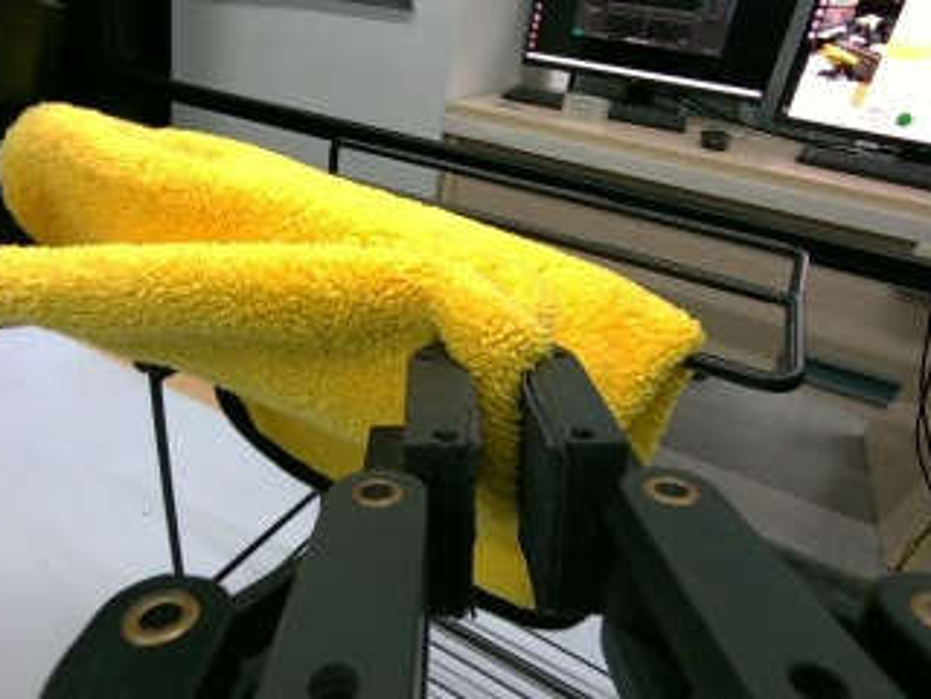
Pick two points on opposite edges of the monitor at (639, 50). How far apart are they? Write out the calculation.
Real size: about 60.5 cm
Opposite edges: (525, 50), (778, 50)
Size in pixels = 778 - 525 = 253 px
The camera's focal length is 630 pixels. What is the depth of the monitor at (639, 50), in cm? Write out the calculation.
Depth = focal length * real size / size in pixels = 630 * 60.5 / 253 = 150.7 cm
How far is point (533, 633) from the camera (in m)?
0.374
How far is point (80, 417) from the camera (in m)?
0.501
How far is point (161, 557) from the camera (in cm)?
39.4
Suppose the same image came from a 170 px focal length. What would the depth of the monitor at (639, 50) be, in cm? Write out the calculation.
Depth = focal length * real size / size in pixels = 170 * 60.5 / 253 = 40.7 cm
